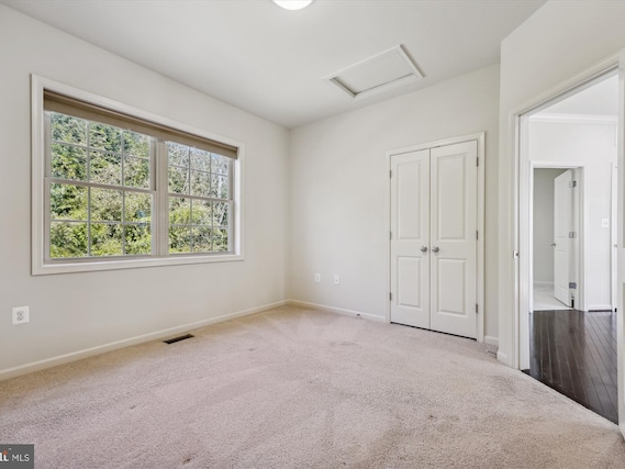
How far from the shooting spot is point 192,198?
3.43 meters

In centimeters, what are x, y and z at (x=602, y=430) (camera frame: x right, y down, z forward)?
(157, 106, 162)

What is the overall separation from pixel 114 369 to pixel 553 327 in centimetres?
455

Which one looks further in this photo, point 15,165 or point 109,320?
point 109,320

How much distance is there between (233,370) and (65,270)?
1.60m

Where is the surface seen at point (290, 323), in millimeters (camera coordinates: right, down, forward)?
(-268, 1076, 3564)

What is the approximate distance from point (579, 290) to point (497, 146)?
2.98 m

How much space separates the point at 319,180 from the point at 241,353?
101 inches

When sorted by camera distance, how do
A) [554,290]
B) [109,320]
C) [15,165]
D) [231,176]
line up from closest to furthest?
1. [15,165]
2. [109,320]
3. [231,176]
4. [554,290]

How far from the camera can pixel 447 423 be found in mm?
1664

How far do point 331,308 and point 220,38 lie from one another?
3.32m

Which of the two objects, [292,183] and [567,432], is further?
[292,183]

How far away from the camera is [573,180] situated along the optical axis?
14.6ft

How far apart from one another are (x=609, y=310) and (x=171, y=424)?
18.4 feet

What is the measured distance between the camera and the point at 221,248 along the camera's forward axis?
381cm

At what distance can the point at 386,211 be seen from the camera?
3628 mm

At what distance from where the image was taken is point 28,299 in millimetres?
2219

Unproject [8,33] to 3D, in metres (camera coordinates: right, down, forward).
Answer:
(-2.24, -1.48, 2.14)

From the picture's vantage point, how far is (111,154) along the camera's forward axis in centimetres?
278

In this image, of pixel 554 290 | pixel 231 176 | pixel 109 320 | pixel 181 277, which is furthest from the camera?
pixel 554 290

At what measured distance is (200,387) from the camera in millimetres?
2055

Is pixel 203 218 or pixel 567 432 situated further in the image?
pixel 203 218

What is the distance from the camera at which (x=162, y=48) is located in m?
2.63
